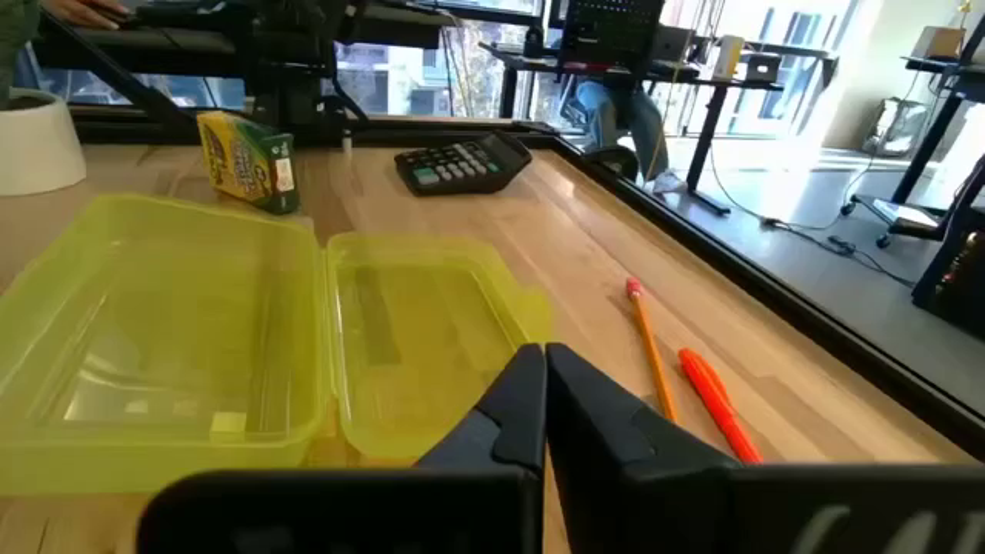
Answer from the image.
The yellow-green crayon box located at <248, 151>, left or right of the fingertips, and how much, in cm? Left 24.3 cm.
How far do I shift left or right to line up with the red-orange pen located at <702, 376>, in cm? Right 12.2 cm.
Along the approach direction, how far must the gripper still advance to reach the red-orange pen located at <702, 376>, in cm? ~18.9 cm.
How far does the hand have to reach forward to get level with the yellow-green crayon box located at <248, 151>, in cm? ~37.4 cm.
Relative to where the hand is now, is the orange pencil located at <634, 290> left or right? Right.
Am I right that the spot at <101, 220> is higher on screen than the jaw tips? Yes.
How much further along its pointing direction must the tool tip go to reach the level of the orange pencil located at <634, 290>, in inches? ~11.7 in.
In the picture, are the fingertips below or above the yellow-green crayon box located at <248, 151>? Below.
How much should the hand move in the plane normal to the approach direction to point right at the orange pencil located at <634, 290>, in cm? Right 10.3 cm and down 10.1 cm.
